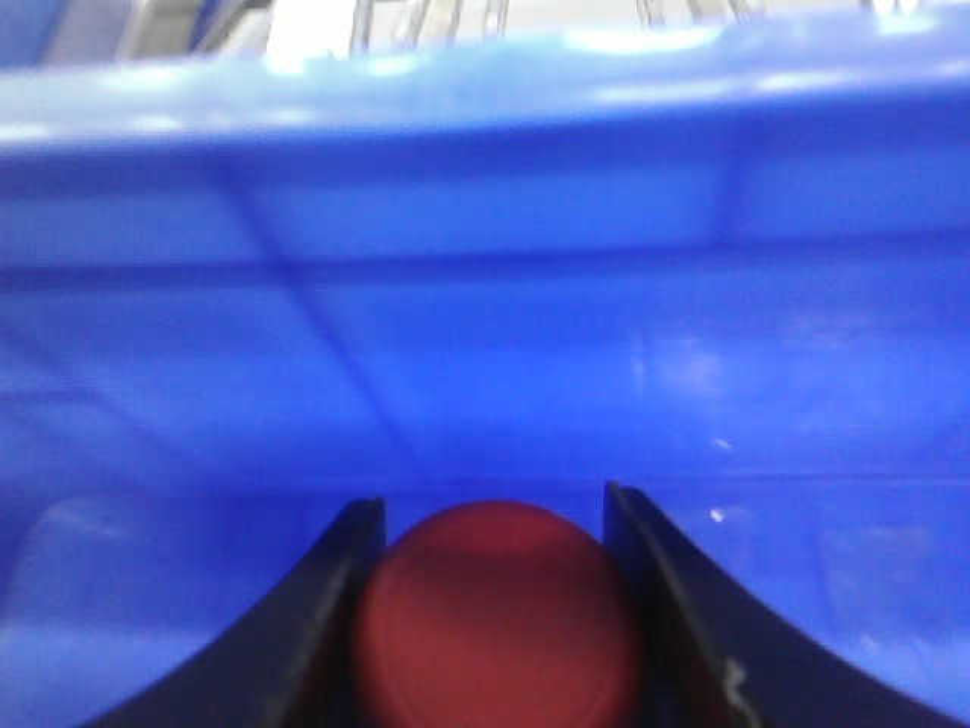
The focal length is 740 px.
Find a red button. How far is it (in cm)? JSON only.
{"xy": [496, 622], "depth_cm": 8.9}
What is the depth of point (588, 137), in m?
0.096
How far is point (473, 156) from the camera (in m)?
0.099
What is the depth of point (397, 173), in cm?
10.3
